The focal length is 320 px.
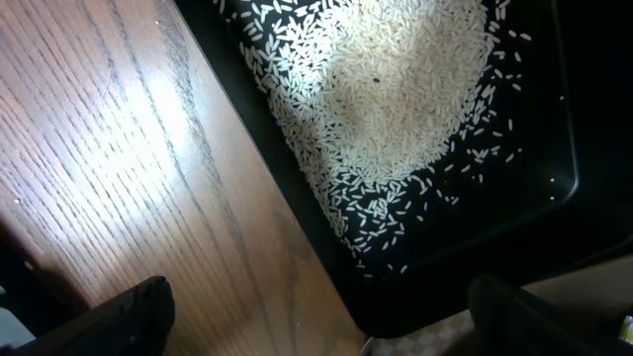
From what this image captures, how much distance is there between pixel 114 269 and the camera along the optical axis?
21.2 cm

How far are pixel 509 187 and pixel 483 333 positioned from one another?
0.513 ft

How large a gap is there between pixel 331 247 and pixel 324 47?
124 mm

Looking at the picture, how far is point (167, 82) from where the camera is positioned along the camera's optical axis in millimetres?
171

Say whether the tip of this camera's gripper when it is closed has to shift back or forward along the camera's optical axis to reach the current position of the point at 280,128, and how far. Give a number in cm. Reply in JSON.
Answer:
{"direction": "forward", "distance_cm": 8.7}

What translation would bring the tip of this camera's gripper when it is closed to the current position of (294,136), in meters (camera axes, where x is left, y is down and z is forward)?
(0.013, -0.058, 0.090)

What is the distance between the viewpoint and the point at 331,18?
16.3 centimetres

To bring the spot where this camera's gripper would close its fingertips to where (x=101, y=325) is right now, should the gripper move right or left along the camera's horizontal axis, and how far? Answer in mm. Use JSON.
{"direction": "left", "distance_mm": 47}

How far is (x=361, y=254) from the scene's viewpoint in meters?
0.22

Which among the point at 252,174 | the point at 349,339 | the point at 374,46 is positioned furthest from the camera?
the point at 349,339

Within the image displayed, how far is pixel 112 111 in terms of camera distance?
6.85 inches

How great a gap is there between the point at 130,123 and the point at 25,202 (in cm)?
8.3

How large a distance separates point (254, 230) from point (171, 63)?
0.11 metres

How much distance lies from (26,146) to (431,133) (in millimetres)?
231

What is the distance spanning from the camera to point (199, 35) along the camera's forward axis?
155 millimetres

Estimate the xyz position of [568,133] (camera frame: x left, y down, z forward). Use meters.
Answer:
(-0.158, -0.029, 0.202)

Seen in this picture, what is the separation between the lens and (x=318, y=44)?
16.8 centimetres

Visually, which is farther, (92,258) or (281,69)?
(92,258)

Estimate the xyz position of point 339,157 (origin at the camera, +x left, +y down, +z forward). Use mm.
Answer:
(-12, -13, 193)

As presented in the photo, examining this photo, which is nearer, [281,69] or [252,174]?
[281,69]

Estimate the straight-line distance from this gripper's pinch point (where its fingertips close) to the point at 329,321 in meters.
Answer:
0.17

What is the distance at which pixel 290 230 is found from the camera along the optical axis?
0.21 meters

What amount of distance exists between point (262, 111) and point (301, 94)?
0.076ft

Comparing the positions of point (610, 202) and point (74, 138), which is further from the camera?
point (610, 202)

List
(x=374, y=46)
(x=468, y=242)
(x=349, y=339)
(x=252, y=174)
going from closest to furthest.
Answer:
(x=374, y=46) → (x=252, y=174) → (x=468, y=242) → (x=349, y=339)

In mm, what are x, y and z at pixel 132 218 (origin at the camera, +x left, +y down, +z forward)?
(117, 25, 199)

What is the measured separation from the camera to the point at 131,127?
0.18m
